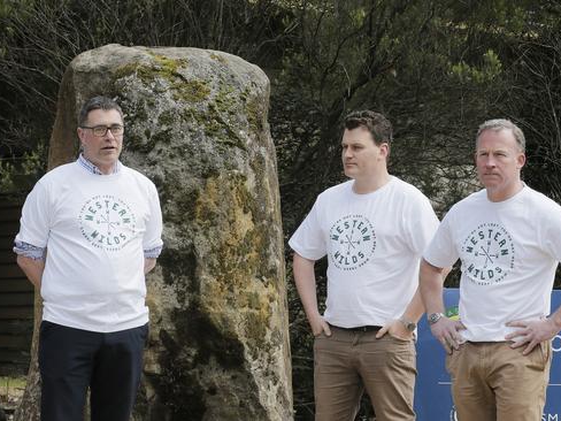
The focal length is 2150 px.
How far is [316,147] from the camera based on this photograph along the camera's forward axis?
15093mm

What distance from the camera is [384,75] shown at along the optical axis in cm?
1496

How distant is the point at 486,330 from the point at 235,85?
11.1 feet

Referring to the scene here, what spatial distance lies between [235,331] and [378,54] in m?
4.87

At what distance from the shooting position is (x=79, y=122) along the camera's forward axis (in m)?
8.36

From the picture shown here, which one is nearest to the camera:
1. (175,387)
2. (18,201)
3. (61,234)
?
(61,234)

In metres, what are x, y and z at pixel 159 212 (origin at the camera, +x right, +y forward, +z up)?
(-0.48, 8.57, -0.01)

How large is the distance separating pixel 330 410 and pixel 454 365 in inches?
37.9

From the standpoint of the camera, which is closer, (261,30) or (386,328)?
(386,328)

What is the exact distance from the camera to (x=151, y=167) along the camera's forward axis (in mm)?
10432

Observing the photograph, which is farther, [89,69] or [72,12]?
[72,12]

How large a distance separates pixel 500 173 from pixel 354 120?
1297 mm

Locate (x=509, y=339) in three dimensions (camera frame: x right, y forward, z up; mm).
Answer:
(821, 7709, -463)

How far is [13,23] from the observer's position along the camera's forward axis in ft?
48.9

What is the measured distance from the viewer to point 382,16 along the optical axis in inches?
585

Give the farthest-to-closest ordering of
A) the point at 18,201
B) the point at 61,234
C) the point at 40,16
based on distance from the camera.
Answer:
the point at 18,201 → the point at 40,16 → the point at 61,234

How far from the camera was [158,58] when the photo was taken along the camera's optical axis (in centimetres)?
1076

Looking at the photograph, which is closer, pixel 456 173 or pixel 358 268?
pixel 358 268

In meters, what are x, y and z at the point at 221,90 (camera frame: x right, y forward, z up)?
(-0.30, 10.78, 0.60)

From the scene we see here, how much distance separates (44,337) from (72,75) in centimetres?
289

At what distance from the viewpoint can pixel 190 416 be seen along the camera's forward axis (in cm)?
1035

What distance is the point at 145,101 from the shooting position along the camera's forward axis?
10.6 meters

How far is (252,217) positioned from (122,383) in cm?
259
